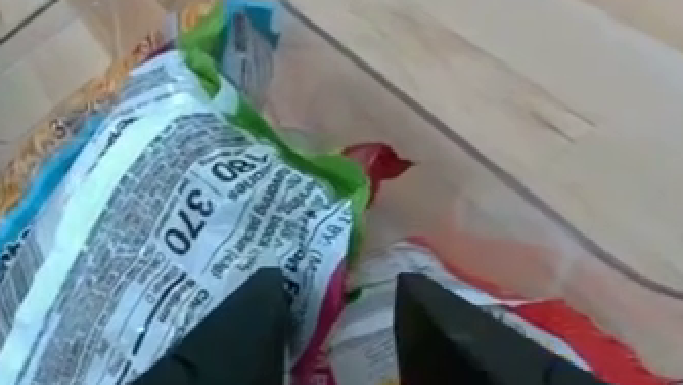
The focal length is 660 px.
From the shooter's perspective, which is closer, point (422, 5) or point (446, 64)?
point (446, 64)

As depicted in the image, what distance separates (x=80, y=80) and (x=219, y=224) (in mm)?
280

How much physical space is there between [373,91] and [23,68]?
23.9cm

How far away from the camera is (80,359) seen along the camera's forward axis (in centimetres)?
13.3

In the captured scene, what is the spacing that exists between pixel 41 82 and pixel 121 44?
56 mm

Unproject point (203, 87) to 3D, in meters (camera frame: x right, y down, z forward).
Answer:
(-0.036, -0.027, 0.168)

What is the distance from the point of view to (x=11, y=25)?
1.420 feet

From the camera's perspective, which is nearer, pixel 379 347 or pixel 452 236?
pixel 379 347

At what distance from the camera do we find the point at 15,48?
41.7 centimetres

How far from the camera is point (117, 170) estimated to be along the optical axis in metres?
0.150

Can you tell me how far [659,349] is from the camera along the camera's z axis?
0.696 feet

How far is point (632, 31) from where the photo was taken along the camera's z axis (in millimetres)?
276

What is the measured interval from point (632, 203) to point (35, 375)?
0.198 m

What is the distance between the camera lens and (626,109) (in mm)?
259

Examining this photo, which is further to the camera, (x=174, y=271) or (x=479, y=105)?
(x=479, y=105)

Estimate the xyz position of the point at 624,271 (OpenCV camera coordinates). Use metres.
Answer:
(0.092, 0.026, 0.228)

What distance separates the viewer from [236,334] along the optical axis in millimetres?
78

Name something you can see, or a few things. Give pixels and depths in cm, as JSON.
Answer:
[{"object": "packet", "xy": [148, 254], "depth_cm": 13.7}]
